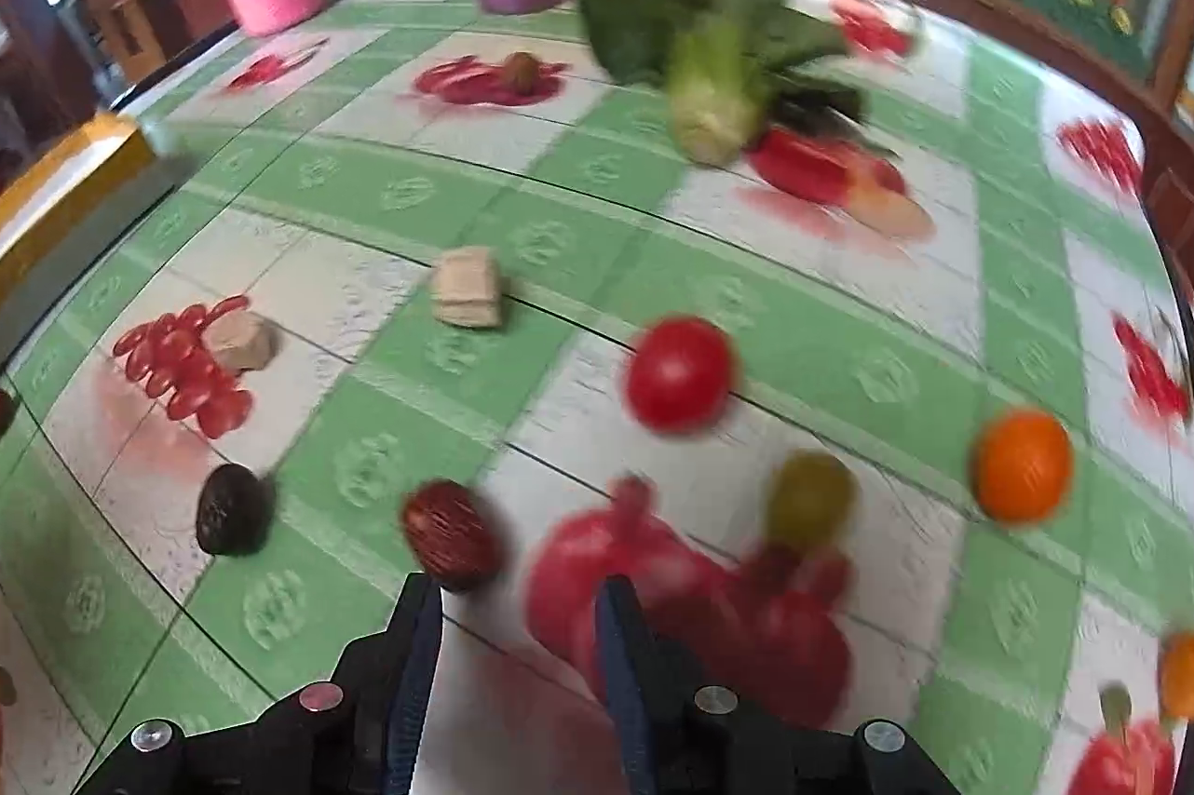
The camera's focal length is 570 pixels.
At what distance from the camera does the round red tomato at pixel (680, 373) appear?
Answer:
About 5.4 in.
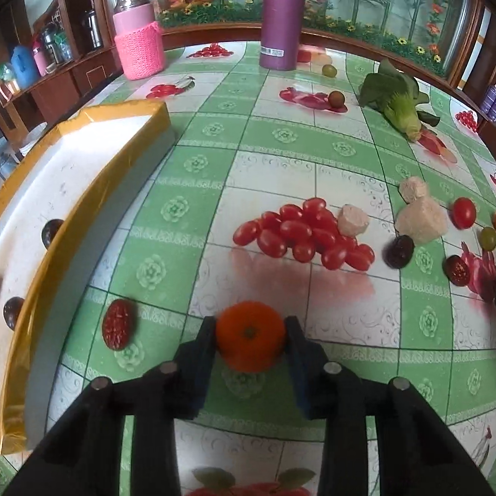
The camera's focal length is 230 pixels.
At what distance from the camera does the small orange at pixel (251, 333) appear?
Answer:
About 3.8 in.
